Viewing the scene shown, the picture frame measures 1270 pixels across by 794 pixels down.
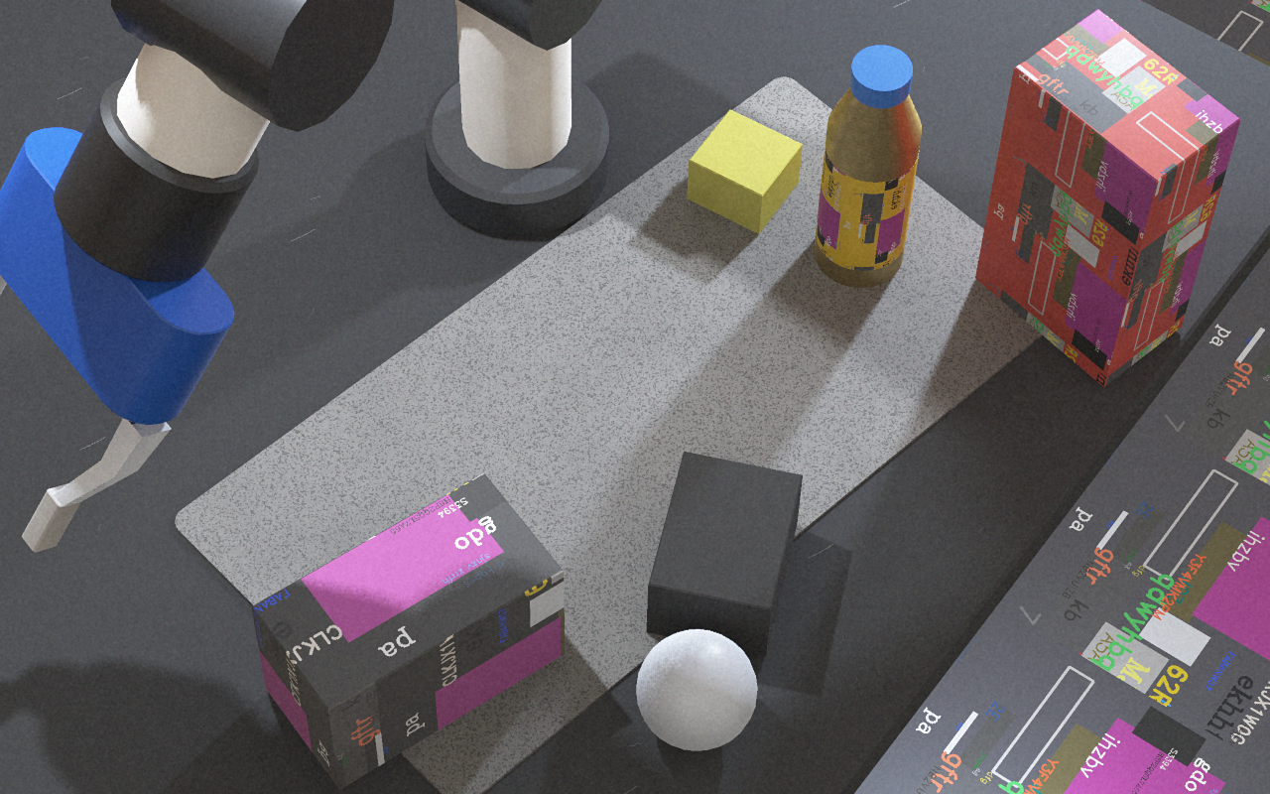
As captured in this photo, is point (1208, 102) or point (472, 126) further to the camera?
point (472, 126)

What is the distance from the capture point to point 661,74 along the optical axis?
162.2cm

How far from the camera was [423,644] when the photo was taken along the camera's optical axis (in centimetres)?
132.0

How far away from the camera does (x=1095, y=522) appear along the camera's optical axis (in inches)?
91.77

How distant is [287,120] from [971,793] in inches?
47.34

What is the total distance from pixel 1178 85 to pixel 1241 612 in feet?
3.171

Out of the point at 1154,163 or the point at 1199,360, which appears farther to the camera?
the point at 1199,360

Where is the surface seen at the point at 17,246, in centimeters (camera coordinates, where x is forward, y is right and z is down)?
(122.5, -26.0, -6.3)

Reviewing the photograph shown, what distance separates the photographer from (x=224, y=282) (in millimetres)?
1535

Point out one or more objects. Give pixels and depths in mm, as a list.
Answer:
- box (1103, 196): 1405 mm
- ball (697, 690): 1338 mm

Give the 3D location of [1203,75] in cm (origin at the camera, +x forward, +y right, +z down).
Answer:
(162.8, 31.7, -17.9)

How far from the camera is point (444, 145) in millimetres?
1545

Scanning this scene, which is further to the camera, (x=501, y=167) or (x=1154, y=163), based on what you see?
(x=501, y=167)

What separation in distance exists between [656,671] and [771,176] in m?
0.313

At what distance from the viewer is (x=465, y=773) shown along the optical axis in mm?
1369

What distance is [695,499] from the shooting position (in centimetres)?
140.5

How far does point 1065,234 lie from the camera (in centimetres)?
145.0

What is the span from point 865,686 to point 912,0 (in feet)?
1.467
